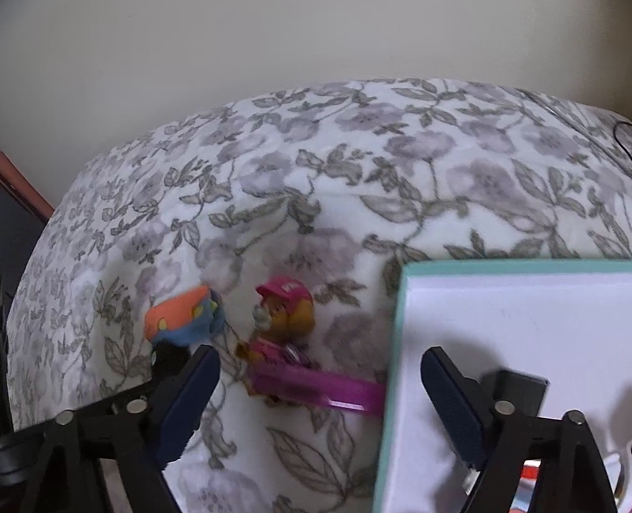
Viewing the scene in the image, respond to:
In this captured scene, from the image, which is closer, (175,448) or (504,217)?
(175,448)

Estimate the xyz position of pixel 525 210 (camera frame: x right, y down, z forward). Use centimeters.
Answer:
(16.4, -3.8, 17.7)

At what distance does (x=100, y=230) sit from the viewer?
34.8cm

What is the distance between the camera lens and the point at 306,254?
0.706 ft

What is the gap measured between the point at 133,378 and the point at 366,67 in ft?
1.53

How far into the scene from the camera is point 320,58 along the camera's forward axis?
0.34 metres

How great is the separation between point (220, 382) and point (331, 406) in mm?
88

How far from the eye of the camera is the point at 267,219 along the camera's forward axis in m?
0.24

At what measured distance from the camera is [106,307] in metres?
0.26

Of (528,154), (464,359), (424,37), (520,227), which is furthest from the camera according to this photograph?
(424,37)

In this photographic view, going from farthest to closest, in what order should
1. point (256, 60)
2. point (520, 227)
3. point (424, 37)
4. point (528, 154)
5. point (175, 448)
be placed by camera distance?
1. point (256, 60)
2. point (424, 37)
3. point (528, 154)
4. point (520, 227)
5. point (175, 448)

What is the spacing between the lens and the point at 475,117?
24.8 cm

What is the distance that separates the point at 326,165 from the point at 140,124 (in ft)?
1.70

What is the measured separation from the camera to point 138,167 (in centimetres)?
41.1

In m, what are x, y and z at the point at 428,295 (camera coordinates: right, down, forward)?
(0.072, 0.024, 0.170)

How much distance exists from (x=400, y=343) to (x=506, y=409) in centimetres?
8.2

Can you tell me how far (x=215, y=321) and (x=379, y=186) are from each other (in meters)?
0.17

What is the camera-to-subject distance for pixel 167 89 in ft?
1.39

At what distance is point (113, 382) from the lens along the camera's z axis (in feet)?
0.67

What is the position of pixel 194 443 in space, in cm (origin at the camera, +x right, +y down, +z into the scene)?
(-8.8, 13.4, 15.9)

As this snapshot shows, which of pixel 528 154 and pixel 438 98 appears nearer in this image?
pixel 528 154

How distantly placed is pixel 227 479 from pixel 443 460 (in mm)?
139

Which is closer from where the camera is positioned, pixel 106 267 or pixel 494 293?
pixel 494 293
